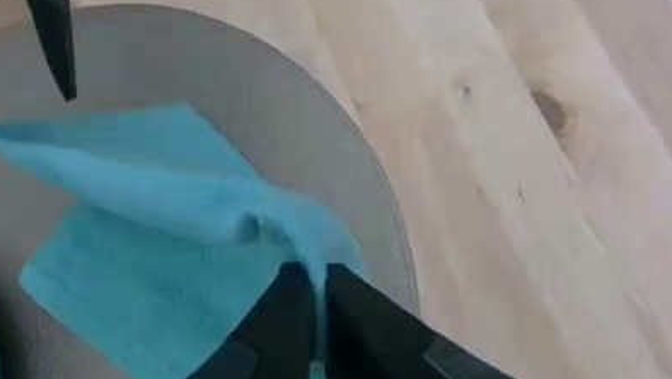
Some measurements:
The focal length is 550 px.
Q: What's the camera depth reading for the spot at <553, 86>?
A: 0.309 meters
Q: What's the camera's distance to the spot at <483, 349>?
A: 0.270 meters
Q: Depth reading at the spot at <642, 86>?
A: 0.307 meters
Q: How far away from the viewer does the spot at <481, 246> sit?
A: 0.284 meters
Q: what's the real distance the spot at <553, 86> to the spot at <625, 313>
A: 0.118 meters
